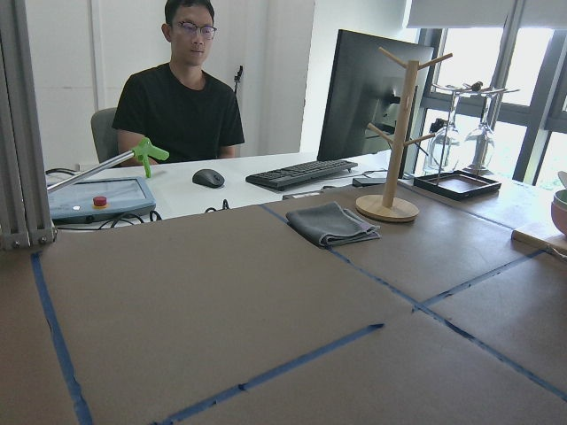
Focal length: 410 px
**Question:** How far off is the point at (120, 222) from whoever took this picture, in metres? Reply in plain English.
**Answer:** The point at (120, 222) lies at roughly 0.934m from the camera.

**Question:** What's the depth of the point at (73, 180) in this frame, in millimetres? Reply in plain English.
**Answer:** The point at (73, 180) sits 1004mm from the camera.

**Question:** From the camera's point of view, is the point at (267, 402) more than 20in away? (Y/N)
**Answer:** N.

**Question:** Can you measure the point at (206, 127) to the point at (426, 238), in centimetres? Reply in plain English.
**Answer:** The real-world distance between the point at (206, 127) and the point at (426, 238) is approximately 118.6cm.

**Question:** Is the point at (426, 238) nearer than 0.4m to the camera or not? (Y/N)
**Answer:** N.

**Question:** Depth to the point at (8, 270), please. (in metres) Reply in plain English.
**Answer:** The depth of the point at (8, 270) is 0.530m.

